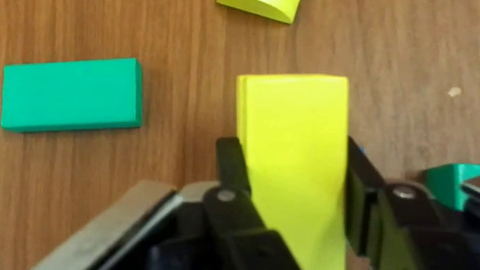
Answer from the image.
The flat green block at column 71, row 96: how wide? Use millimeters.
30
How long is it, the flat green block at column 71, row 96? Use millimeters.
61
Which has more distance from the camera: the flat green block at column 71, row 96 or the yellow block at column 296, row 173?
flat green block
